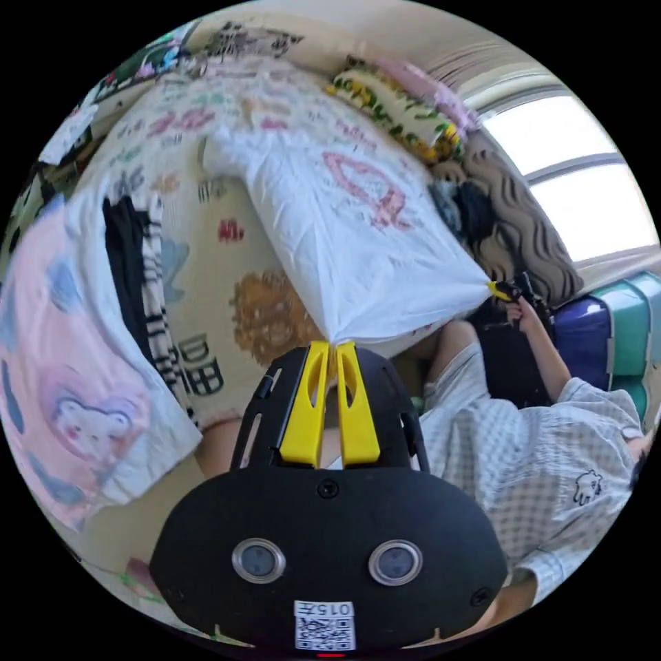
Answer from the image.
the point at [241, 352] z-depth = 28.2 centimetres
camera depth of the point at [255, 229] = 31.7 centimetres
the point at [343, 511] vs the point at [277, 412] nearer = the point at [343, 511]
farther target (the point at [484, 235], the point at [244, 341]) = the point at [484, 235]
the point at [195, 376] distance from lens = 24.1 centimetres
